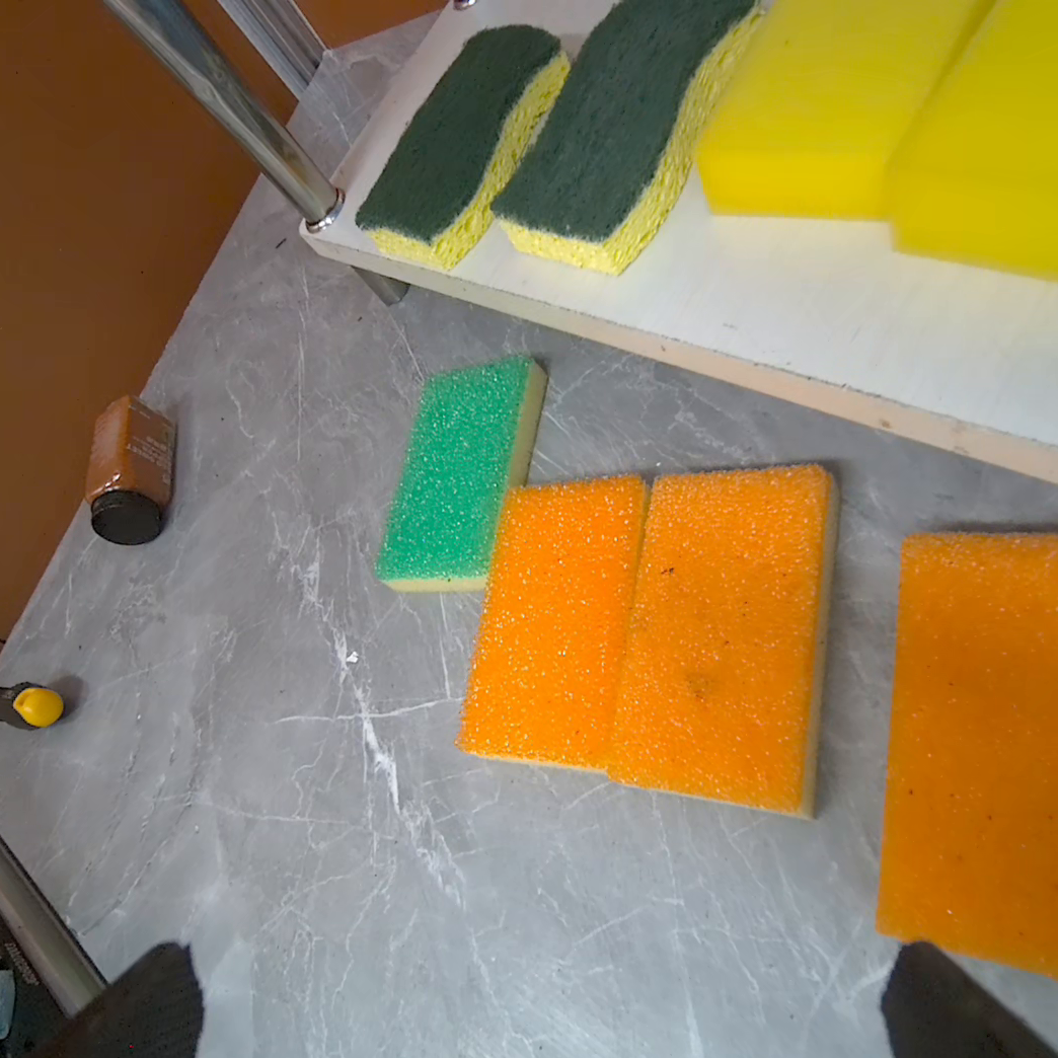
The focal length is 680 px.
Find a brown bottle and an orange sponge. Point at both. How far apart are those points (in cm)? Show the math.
Brown bottle: at (131, 458), depth ≈ 49.9 cm
Orange sponge: at (570, 529), depth ≈ 29.3 cm
Difference in the image plane ≈ 32.2 cm
Depth difference = 49.9 - 29.3 = 20.6 cm
Distance = sqrt(difference in the image plane^2 + depth difference^2) = sqrt(32.2^2 + 20.6^2) = 38.2 cm
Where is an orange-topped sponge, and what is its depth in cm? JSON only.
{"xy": [1036, 796], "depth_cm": 18.3}
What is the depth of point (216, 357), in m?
0.566
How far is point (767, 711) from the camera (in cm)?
22.5
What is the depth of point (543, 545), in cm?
29.7
